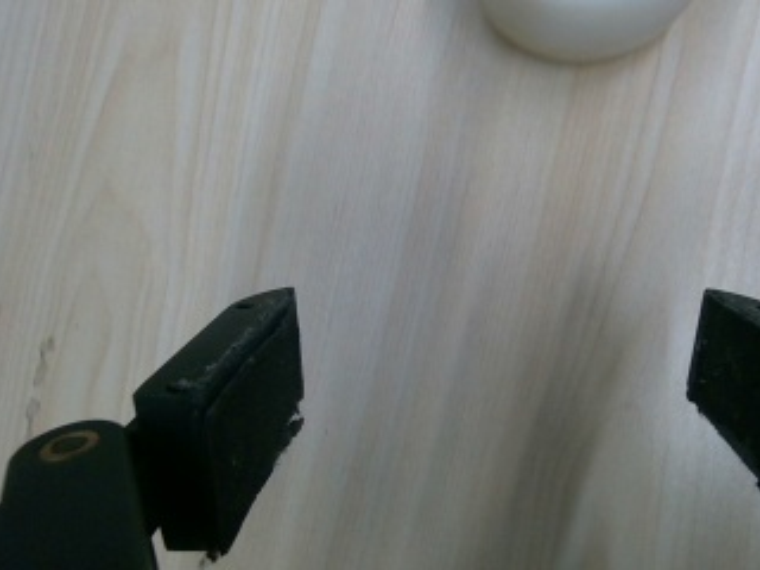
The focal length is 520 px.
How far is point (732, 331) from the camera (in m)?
0.09
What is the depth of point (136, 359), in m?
0.18
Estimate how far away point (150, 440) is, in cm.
6.4
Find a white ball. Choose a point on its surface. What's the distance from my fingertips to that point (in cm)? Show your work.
Where the fingertips would meet: pixel (495, 319), depth ≈ 11.4 cm
White ball: pixel (575, 29), depth ≈ 12.7 cm
Ahead = object depth − fingertip depth = 12.7 − 11.4 = 1.3 cm
Right of the fingertips ≈ 2.1 cm
Down from the fingertips ≈ -7.1 cm
Straight-line distance = √(ahead² + right² + down²) = √(1.3² + 2.1² + (-7.1)²) = 7.5 cm
